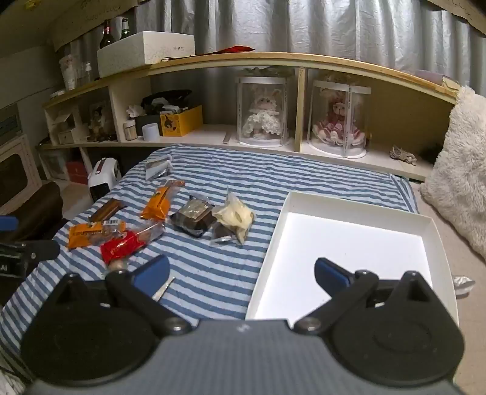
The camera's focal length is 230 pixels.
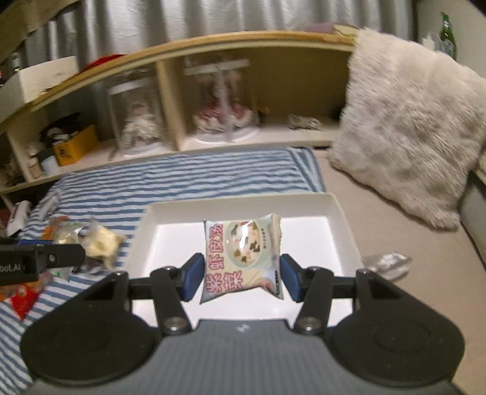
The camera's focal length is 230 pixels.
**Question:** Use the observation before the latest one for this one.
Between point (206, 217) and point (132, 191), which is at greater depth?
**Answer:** point (132, 191)

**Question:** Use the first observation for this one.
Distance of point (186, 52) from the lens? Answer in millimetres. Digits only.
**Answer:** 711

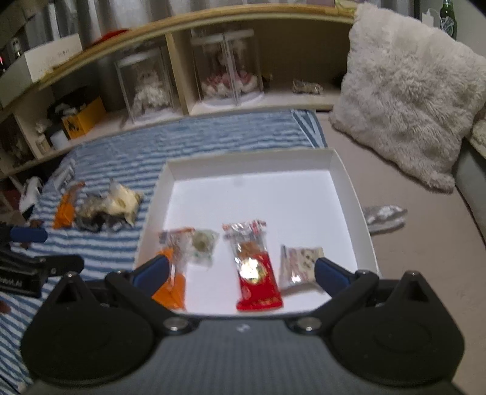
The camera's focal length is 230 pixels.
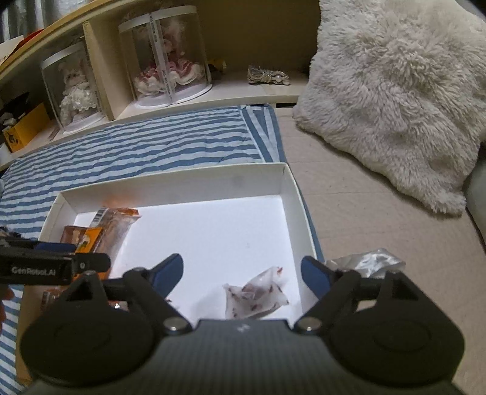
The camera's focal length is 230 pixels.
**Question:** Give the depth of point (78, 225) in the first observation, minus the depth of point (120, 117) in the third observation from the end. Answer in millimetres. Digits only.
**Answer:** -184

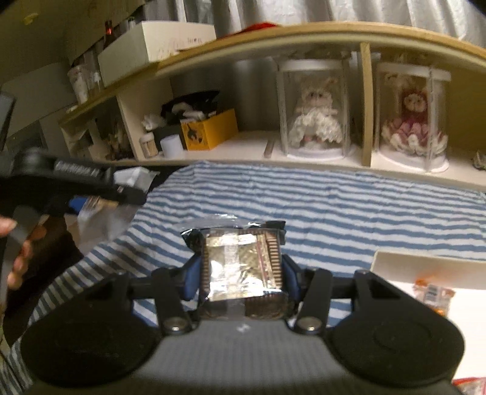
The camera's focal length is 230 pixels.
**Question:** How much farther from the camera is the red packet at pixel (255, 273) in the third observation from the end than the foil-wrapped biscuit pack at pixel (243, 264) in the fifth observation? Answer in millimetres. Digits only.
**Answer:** 166

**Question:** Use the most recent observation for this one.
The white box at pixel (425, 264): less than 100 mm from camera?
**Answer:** no

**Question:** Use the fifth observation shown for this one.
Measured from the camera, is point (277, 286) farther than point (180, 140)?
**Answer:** no

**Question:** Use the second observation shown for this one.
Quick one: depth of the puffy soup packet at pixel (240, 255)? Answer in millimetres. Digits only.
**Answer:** 130

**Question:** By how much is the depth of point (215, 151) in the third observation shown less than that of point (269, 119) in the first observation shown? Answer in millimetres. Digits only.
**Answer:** 164

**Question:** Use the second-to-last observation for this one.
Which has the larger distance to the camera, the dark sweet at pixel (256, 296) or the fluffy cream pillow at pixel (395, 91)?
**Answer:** fluffy cream pillow

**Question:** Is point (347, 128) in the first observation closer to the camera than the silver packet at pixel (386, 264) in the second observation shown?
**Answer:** no

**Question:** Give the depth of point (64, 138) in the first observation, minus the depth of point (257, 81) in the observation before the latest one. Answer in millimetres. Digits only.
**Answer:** 457

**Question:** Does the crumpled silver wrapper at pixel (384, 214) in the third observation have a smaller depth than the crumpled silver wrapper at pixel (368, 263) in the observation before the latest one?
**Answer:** no

